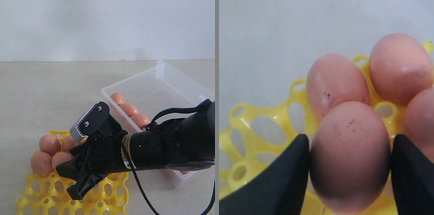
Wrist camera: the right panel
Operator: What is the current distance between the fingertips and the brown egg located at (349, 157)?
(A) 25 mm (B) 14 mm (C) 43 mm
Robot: A
